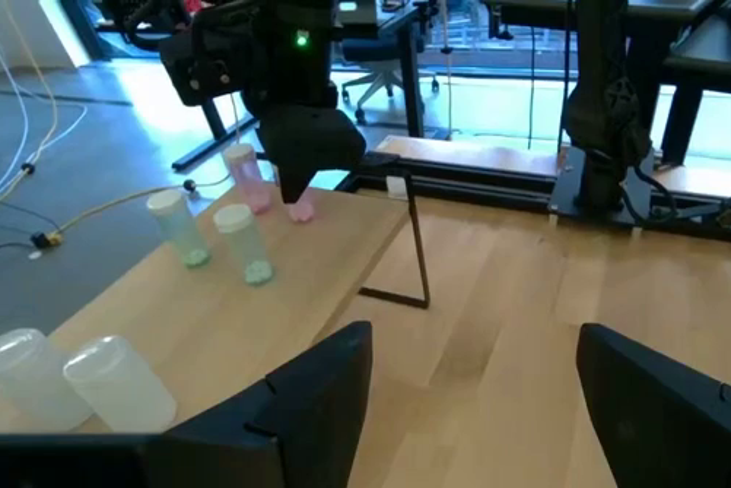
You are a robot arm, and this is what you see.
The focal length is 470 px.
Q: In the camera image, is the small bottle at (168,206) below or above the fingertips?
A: In the camera image, the small bottle at (168,206) is above the fingertips.
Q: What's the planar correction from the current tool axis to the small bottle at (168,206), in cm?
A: It's 21.2 centimetres to the left and 2.3 centimetres down.
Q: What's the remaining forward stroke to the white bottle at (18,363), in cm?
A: Close to 12.2 centimetres.
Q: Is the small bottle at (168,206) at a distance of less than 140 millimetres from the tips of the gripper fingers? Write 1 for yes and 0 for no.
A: 0
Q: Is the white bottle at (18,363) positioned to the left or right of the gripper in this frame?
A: I'd say left.
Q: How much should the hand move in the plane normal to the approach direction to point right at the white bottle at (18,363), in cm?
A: In gripper coordinates, pointing the fingers straight at the white bottle at (18,363) calls for a shift of 23.4 centimetres to the left and 7.9 centimetres down.
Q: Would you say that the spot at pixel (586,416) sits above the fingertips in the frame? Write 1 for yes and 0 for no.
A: 0.
